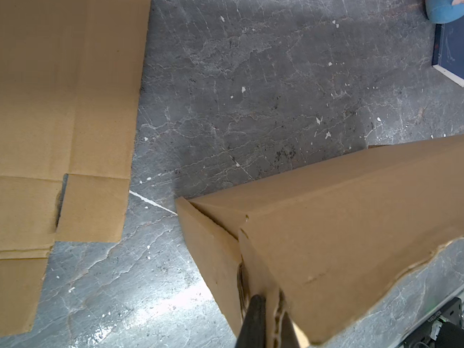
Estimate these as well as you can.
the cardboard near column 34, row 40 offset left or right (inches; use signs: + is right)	-7
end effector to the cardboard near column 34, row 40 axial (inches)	6
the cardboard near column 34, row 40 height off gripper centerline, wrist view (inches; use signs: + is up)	4
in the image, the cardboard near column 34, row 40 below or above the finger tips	above
